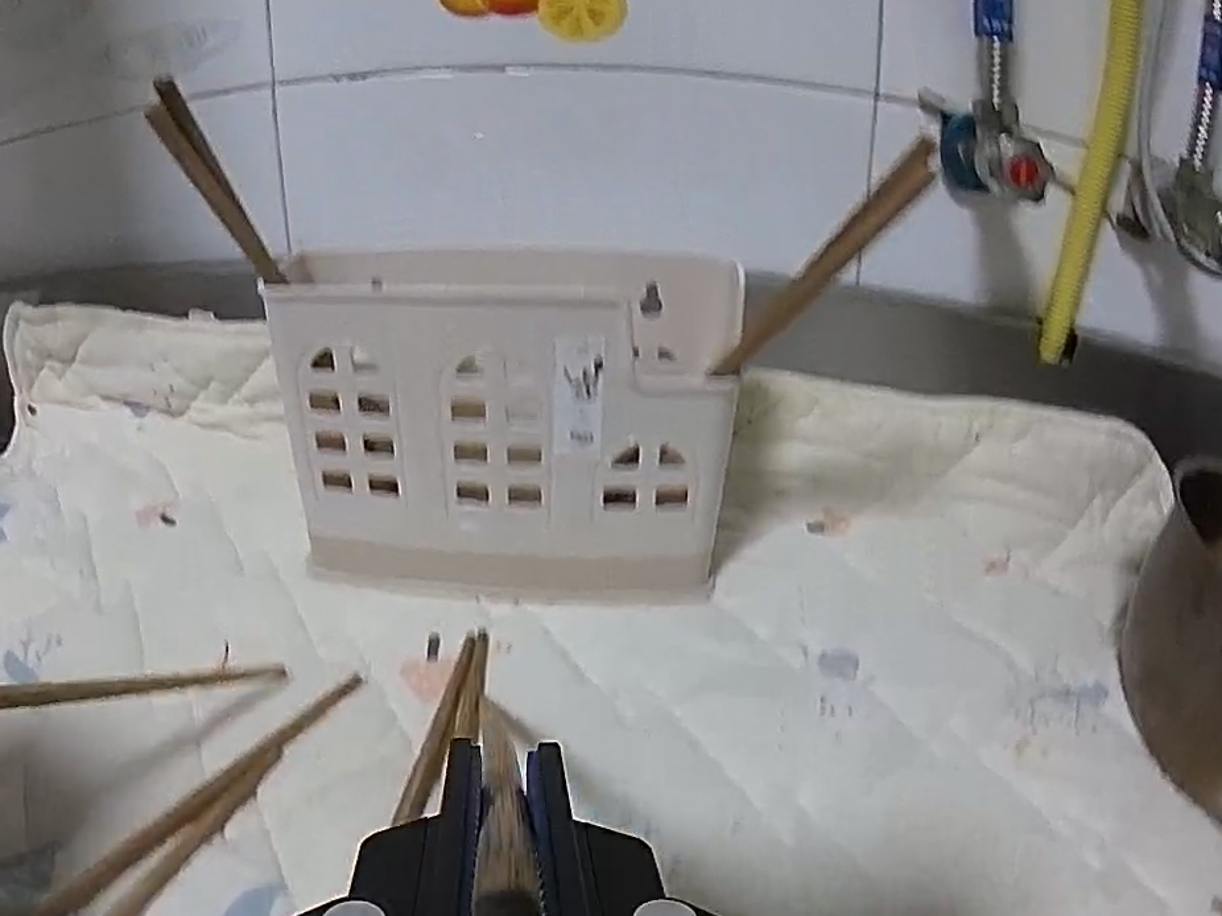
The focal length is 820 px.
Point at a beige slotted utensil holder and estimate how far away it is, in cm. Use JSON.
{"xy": [503, 445], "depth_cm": 32.7}
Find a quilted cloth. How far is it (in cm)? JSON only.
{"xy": [866, 722], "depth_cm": 29.8}
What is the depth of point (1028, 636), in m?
0.330
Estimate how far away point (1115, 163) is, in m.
0.308
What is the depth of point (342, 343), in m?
0.311
